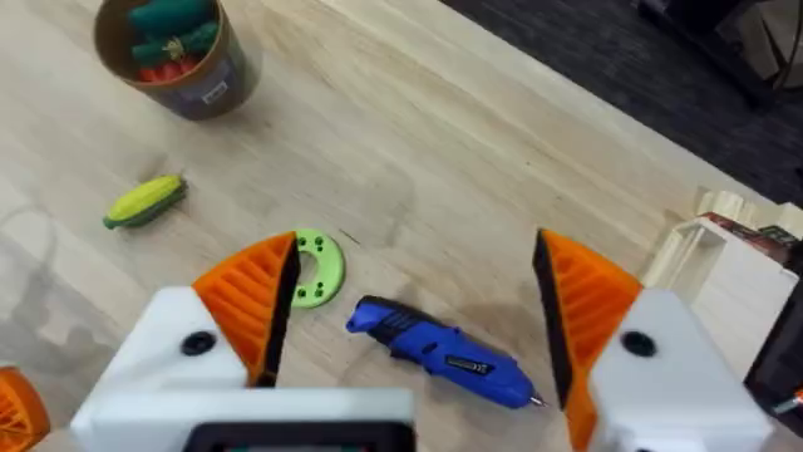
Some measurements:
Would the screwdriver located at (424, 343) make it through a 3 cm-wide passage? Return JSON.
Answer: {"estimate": false}
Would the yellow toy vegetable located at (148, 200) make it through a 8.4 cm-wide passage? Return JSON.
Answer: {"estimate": true}
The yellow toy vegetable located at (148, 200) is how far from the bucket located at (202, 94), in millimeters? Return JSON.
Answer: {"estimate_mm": 134}
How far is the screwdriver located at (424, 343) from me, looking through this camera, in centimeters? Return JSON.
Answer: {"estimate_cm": 47.2}
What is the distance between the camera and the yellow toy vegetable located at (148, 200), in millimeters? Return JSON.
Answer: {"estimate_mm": 517}
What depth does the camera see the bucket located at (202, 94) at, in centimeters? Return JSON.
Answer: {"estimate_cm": 51.8}
